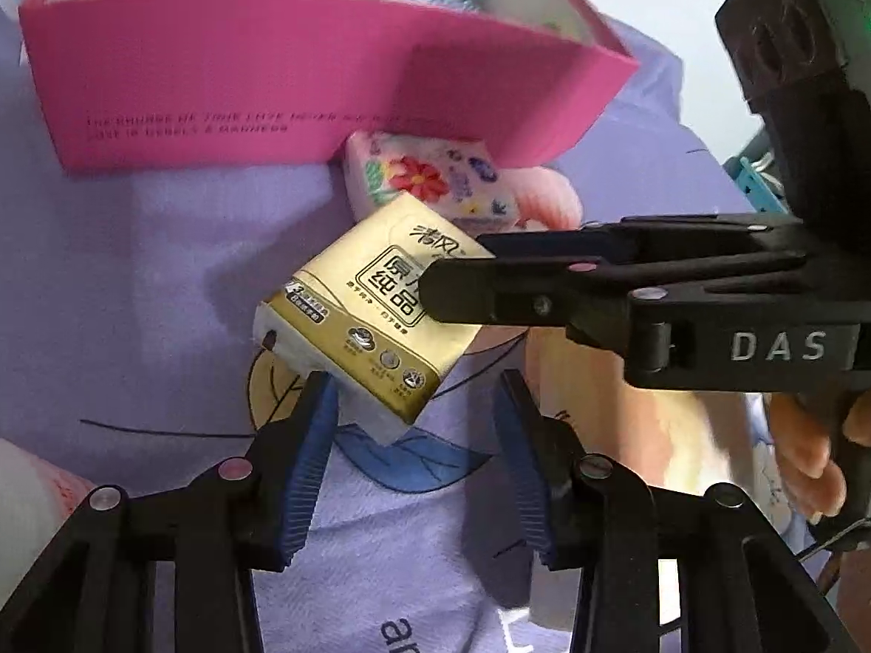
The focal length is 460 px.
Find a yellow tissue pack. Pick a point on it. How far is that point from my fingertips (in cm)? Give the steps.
Where the fingertips would meet: at (416, 384), depth ≈ 13.1 cm
Yellow tissue pack: at (351, 318), depth ≈ 12.3 cm
Ahead = object depth - fingertip depth = 12.3 - 13.1 = -0.8 cm
Right of the fingertips ≈ -1.8 cm
Down from the fingertips ≈ -2.0 cm
Total distance = sqrt(ahead^2 + right^2 + down^2) = sqrt((-0.8)^2 + (-1.8)^2 + (-2.0)^2) = 2.8 cm
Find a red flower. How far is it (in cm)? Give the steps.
Location: (417, 177)
Edge pixels: (390, 166), (447, 192)
Size in pixels = sqrt((447 - 390)^2 + (192 - 166)^2) = 63 px
True size ≈ 2.8 cm
Depth = focal length * true size / size in pixels = 460 * 2.8 / 63 = 20.4 cm
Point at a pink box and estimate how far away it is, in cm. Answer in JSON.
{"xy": [146, 74], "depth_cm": 14.1}
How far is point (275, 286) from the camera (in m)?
0.17
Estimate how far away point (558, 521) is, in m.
0.07
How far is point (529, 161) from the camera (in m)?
0.27
